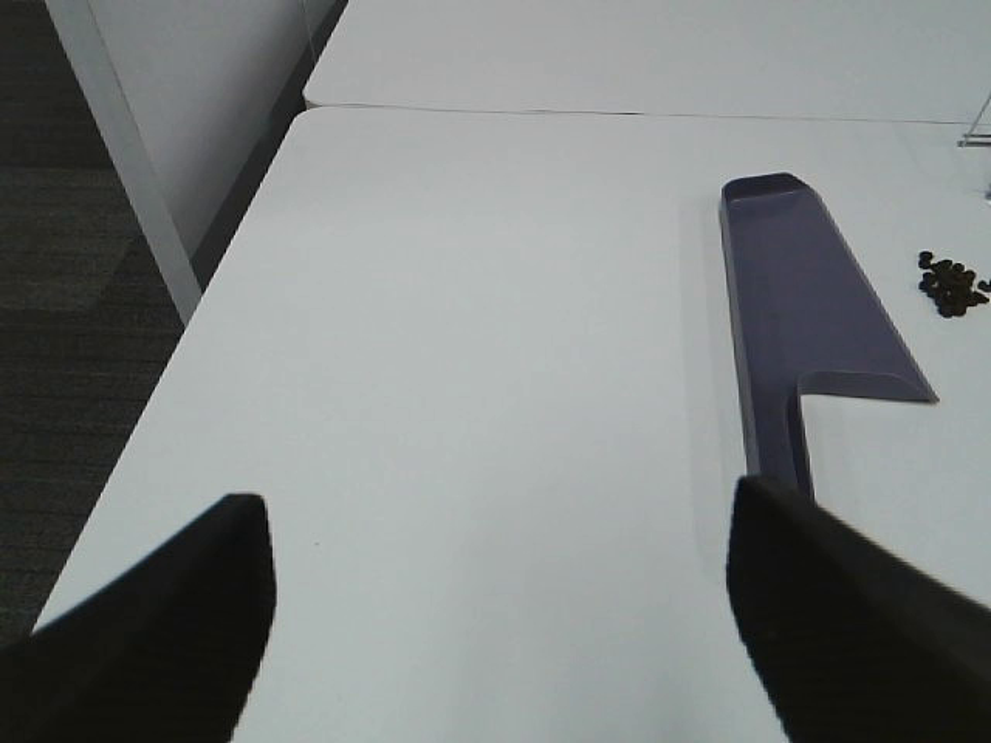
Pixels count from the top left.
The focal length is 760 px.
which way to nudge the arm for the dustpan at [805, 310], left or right right
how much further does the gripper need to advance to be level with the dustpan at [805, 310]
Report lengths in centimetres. ~37.5 centimetres
